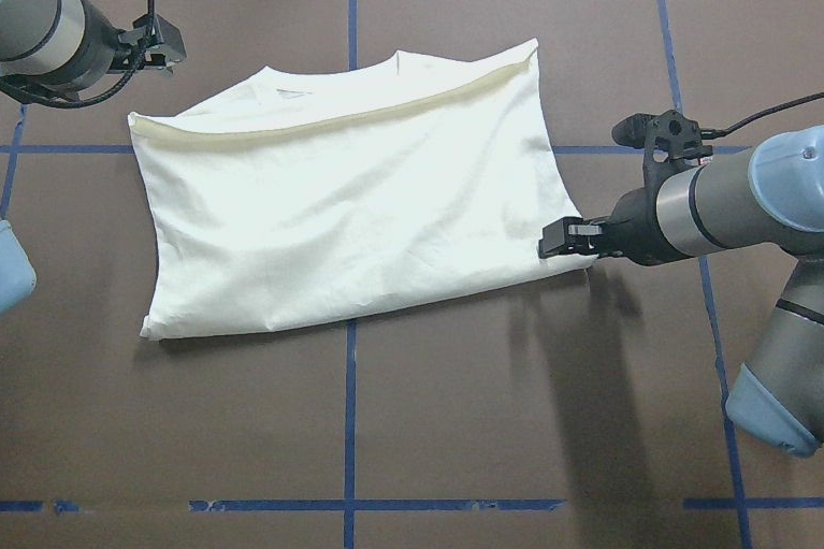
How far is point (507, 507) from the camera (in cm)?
75.8
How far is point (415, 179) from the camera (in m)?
0.884
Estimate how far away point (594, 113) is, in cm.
92.7
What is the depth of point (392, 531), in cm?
74.9
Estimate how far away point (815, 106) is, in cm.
93.1
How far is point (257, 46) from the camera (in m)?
0.948
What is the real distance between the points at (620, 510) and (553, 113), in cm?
45.9
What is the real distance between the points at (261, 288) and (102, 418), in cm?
21.3
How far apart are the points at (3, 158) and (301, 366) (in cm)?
43.7
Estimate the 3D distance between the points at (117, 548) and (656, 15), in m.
0.891
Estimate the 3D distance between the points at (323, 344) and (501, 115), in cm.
34.0
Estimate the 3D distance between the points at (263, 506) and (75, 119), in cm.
50.4
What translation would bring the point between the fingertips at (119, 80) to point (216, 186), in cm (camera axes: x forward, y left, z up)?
14.8, -6.1, -9.0
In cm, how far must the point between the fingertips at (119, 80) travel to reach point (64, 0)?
21.1
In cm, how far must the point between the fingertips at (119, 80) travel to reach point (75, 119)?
22.7
